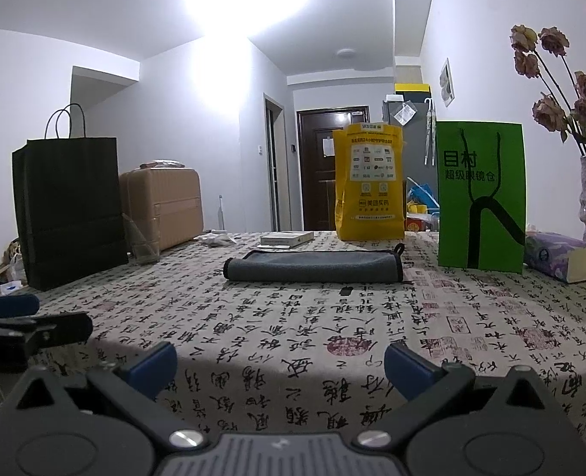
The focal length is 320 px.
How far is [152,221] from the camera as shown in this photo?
0.73 m

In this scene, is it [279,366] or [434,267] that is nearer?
[279,366]

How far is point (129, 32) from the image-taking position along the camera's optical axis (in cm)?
249.5

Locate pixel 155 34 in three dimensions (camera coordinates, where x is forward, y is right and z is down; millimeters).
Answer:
(2713, -1441, -2248)

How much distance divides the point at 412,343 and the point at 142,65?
4.21m

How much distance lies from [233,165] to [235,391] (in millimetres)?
3076

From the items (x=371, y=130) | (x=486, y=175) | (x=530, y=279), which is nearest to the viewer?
(x=530, y=279)

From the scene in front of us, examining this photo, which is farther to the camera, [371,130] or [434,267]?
[371,130]

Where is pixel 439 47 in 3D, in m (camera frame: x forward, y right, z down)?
(2.223, 1.272, -1.692)

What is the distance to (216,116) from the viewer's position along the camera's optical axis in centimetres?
311.7

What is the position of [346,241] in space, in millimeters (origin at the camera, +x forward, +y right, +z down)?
(826, 140, 9)

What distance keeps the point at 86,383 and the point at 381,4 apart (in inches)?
137.61

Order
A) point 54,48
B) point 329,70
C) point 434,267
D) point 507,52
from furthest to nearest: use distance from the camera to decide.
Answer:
point 329,70 > point 54,48 > point 507,52 > point 434,267

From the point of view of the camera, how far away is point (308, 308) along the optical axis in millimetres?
389

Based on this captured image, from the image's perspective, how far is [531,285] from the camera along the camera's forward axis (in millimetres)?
399

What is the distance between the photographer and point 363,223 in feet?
2.67

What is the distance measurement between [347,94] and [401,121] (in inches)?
76.58

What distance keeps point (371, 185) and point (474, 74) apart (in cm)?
142.2

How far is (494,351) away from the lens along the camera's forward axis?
0.25 m

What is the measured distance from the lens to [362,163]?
0.77 meters

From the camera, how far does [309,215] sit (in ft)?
16.94

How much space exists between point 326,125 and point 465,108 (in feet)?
10.79

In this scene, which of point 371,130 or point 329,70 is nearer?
point 371,130
